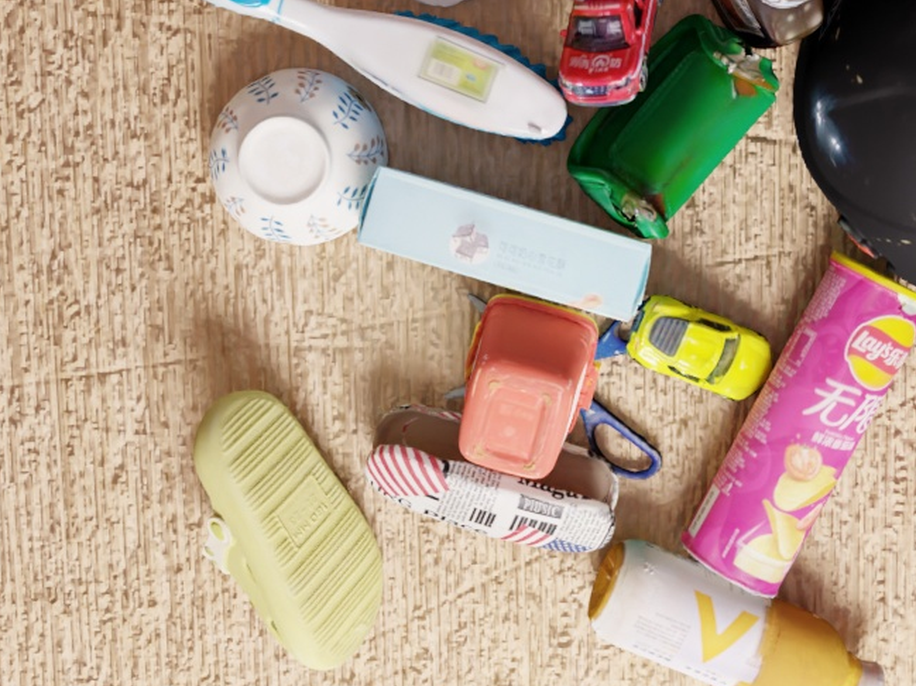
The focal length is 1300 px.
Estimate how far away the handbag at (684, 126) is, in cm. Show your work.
Edges: (740, 40), (604, 209)
Actual span ≈ 12.9 cm
Span in pixels = √((740 − 604)² + (209 − 40)²) = 217 px
Depth = focal length × actual span ÷ span in pixels = 1300 × 12.9 ÷ 217 = 77.3 cm
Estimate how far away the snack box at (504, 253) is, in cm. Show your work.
Edges: (367, 203), (646, 287)
Actual span ≈ 17.8 cm
Span in pixels = √((646 − 367)² + (287 − 203)²) = 291 px
Depth = focal length × actual span ÷ span in pixels = 1300 × 17.8 ÷ 291 = 79.5 cm
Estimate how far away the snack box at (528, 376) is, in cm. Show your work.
Edges: (550, 303), (502, 473)
Actual span ≈ 10.7 cm
Span in pixels = √((550 − 502)² + (473 − 303)²) = 177 px
Depth = focal length × actual span ÷ span in pixels = 1300 × 10.7 ÷ 177 = 78.6 cm
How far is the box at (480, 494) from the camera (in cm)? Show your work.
Edges: (370, 451), (614, 528)
Actual span ≈ 16.1 cm
Span in pixels = √((614 − 370)² + (528 − 451)²) = 256 px
Depth = focal length × actual span ÷ span in pixels = 1300 × 16.1 ÷ 256 = 81.8 cm
